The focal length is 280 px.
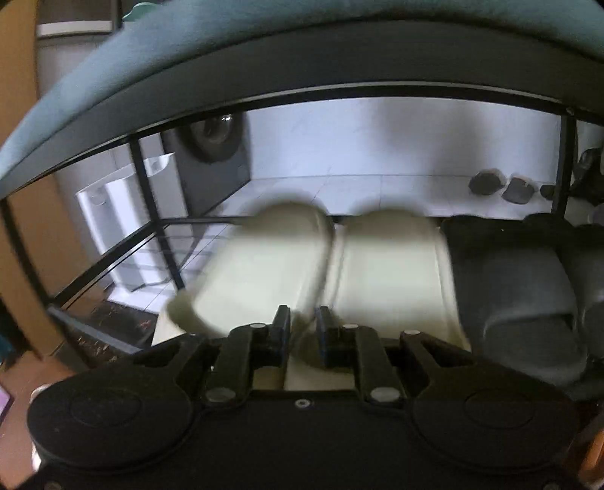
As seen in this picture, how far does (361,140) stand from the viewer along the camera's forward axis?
4.468 ft

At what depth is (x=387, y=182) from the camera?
129.3 centimetres

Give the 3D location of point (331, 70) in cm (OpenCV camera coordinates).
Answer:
(0.8, -5.1, 6.9)

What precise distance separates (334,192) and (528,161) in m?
1.097

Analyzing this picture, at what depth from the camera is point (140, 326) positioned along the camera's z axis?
0.614m

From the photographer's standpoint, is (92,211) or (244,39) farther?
(92,211)

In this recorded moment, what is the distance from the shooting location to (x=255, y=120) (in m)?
1.456

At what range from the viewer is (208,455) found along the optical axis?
3.8 cm

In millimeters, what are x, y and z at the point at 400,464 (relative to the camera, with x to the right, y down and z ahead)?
(17, 37, 36)

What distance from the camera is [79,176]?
0.620 metres

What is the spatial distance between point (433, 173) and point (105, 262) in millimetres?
1440

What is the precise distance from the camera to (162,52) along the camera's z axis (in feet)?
0.230

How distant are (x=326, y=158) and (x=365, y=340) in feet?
4.854

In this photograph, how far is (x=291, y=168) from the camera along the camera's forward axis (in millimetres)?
1560

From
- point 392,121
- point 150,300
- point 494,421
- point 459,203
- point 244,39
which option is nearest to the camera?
point 494,421

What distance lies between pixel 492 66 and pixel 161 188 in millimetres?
866

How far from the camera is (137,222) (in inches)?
25.85

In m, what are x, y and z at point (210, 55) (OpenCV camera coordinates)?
(-0.029, -0.060, 0.070)

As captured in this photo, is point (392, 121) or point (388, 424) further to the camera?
point (392, 121)

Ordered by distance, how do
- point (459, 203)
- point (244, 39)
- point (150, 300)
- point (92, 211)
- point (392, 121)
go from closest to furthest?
point (244, 39)
point (92, 211)
point (150, 300)
point (459, 203)
point (392, 121)

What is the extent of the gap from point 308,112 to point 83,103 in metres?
1.431

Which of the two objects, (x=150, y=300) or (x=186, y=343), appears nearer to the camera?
(x=186, y=343)
